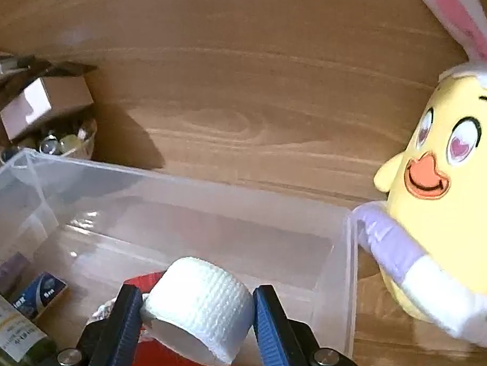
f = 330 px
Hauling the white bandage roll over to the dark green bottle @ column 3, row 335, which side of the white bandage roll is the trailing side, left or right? Right
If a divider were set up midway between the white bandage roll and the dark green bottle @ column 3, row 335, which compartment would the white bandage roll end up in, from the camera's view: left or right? Right
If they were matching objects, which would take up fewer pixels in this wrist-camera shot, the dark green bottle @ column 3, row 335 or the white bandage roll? The dark green bottle
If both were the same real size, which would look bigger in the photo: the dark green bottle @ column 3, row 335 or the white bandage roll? The white bandage roll
